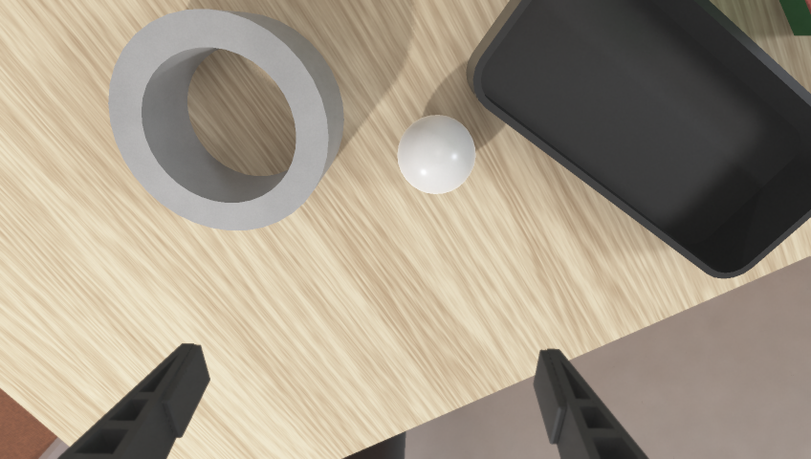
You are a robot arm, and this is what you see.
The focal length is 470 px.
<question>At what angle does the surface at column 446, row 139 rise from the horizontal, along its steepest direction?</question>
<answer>About 39 deg</answer>
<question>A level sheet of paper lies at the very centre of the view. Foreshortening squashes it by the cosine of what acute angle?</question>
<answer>About 23 deg</answer>
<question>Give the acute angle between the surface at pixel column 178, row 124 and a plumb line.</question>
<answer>About 0 deg</answer>
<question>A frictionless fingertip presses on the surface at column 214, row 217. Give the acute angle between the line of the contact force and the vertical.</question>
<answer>About 0 deg</answer>
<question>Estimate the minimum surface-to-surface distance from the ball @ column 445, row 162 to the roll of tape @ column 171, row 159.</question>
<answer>About 34 mm</answer>
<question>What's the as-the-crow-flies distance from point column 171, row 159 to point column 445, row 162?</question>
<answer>About 145 mm</answer>
